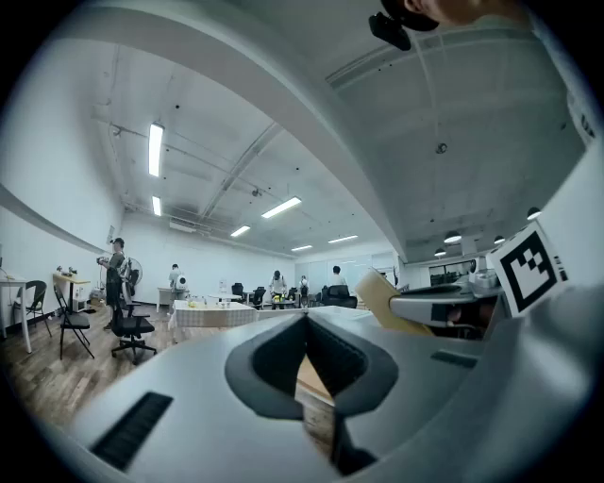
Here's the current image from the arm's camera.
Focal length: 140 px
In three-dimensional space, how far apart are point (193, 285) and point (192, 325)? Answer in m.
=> 3.6 m
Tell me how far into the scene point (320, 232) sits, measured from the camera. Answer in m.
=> 6.5 m
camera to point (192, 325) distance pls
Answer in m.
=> 1.4 m
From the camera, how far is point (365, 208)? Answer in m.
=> 1.8 m
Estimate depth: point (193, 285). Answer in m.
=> 4.1 m
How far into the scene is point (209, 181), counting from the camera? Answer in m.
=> 2.9 m
